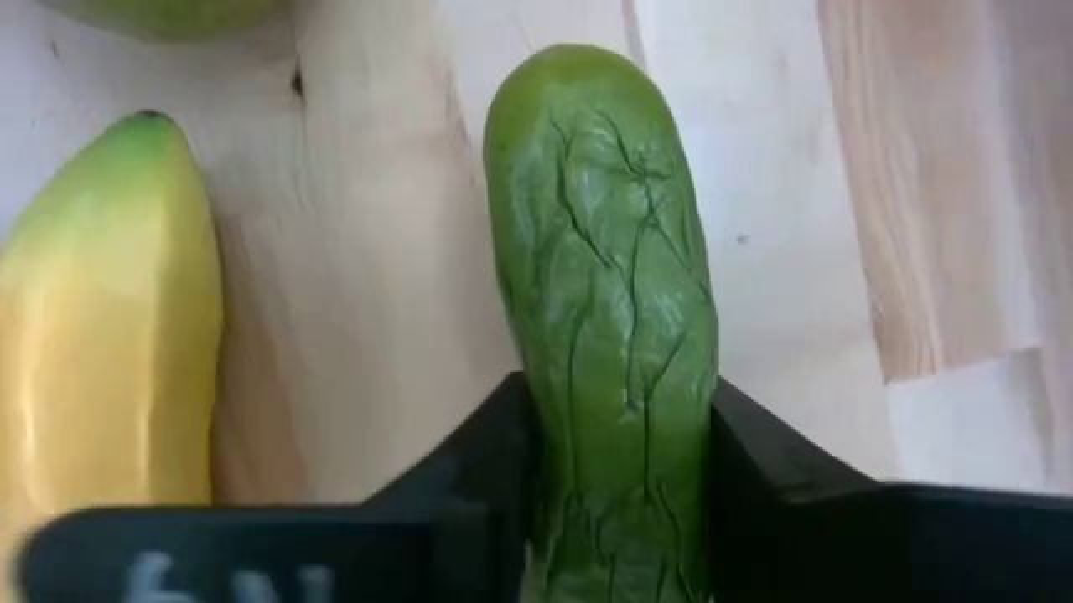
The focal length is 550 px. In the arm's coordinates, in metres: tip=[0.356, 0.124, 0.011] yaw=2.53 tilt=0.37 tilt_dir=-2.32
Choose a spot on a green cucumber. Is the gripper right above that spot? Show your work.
Green cucumber: at (606, 252)
Going straight down, the gripper lands at: (591, 395)
Gap right in the image ~ -0.001 m
Gap up in the image ~ 0.026 m
Image right, in the arm's axes = (cos(yaw), sin(yaw)) = (cos(2.53), sin(2.53)) = (-0.819, 0.574)
Image up, in the arm's axes = (-sin(yaw), cos(yaw)) = (-0.574, -0.819)
Move = gap right * image right + gap up * image up = -0.001 * (-0.819, 0.574) + 0.026 * (-0.574, -0.819) = (-0.014, -0.022) m
New position = tip + move = (0.356, 0.124) + (-0.014, -0.022) = (0.342, 0.102) m
Distance to move = sqrt((-0.014)**2 + (-0.022)**2) = 0.026 m
Lined up (within 0.02 m)? 0.026 >= 0.02, so no
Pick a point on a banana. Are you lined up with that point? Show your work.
Banana: at (101, 319)
Going straight down, the gripper lands at: (591, 395)
Gap right in the image ~ -0.088 m
Gap up in the image ~ 0.015 m
Image right, in the arm's axes = (cos(yaw), sin(yaw)) = (cos(2.53), sin(2.53)) = (-0.819, 0.574)
Image up, in the arm's axes = (-sin(yaw), cos(yaw)) = (-0.574, -0.819)
Move = gap right * image right + gap up * image up = -0.088 * (-0.819, 0.574) + 0.015 * (-0.574, -0.819) = (0.063, -0.063) m
New position = tip + move = (0.356, 0.124) + (0.063, -0.063) = (0.419, 0.061) m
Distance to move = sqrt(0.063**2 + (-0.063)**2) = 0.089 m
Lined up (within 0.02 m)? 0.089 >= 0.02, so no
